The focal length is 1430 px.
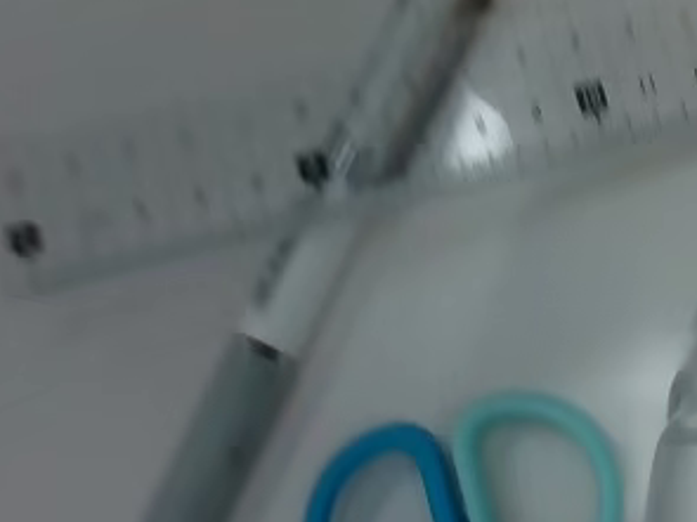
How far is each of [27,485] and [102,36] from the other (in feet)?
0.277

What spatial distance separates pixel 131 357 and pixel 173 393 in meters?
0.011

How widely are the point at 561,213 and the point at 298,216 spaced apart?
0.046 m

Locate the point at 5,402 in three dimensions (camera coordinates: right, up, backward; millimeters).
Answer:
(-60, -25, -268)

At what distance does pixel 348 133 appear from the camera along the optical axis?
0.251 m

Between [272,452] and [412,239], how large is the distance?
0.044 meters

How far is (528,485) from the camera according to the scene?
0.795 feet

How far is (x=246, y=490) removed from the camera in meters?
0.254

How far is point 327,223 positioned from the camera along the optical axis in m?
0.252

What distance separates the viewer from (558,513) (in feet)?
0.787

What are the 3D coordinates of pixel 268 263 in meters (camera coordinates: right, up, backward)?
(-0.014, 0.000, -0.258)

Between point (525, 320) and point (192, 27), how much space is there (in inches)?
3.40

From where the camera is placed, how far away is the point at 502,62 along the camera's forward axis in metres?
0.250

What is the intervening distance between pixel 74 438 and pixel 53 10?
83mm

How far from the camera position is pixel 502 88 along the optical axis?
0.248 m

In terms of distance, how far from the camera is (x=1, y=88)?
284mm

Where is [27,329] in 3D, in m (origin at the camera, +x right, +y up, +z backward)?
(-0.057, -0.012, -0.271)

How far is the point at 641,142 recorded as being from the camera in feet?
0.797
